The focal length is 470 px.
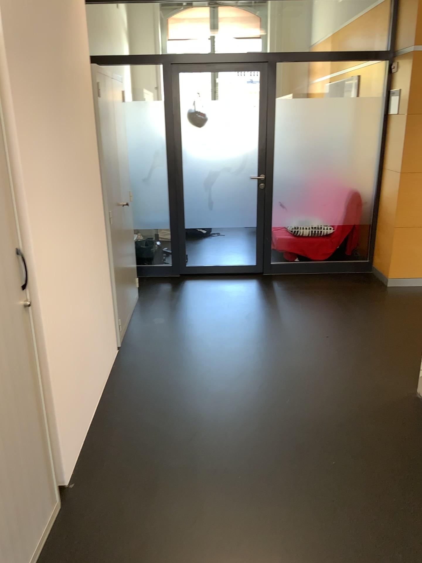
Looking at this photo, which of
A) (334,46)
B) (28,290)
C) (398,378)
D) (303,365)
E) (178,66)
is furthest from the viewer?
(334,46)

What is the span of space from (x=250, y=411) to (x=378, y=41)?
361 centimetres

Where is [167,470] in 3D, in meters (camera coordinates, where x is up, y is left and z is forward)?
(-0.92, 0.20, 2.20)

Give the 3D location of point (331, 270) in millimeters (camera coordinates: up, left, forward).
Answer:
(50, -1263, 4859)

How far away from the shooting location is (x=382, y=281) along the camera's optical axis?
15.2 feet

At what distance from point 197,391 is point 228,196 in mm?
2481

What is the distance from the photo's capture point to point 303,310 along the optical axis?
13.2ft

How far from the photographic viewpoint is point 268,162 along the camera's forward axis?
4637 mm

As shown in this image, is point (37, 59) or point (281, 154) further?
point (281, 154)

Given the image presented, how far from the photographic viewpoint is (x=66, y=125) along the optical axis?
7.46 feet

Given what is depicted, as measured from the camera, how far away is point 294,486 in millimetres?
2100

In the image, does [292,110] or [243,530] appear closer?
[243,530]

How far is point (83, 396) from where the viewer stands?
2.47 m

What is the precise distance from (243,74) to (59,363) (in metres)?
3.42

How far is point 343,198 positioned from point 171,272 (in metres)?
1.91

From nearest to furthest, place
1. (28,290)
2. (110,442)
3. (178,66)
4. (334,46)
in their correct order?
(28,290) < (110,442) < (178,66) < (334,46)

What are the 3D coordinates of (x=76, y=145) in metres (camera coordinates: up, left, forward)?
(0.68, 0.70, 2.47)

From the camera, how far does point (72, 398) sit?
228 centimetres

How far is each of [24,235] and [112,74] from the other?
2.56 metres

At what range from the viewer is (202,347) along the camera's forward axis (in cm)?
339

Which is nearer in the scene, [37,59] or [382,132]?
[37,59]

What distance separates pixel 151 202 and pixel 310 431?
3.01m

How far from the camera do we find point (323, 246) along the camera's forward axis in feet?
15.9
